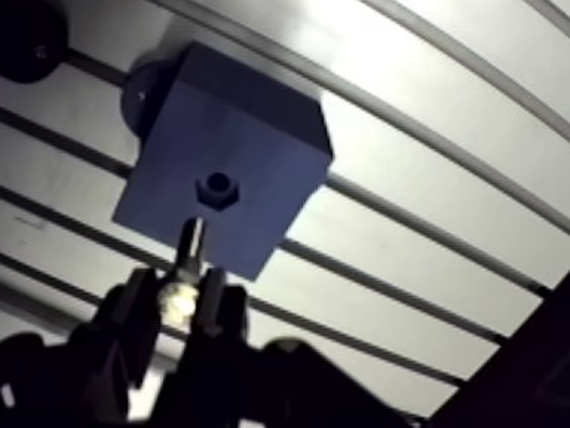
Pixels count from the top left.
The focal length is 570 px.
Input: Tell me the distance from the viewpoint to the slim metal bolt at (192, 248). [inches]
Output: 7.3
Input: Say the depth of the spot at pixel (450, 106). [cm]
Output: 29.9
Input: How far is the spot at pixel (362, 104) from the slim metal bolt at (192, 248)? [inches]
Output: 6.2
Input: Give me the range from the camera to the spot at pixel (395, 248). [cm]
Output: 34.7
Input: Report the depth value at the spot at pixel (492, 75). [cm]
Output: 29.8
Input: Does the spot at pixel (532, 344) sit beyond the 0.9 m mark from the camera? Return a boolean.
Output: True
